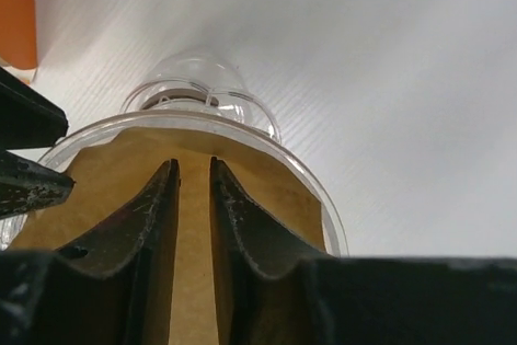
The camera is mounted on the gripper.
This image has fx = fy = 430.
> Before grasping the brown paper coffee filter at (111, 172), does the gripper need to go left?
yes
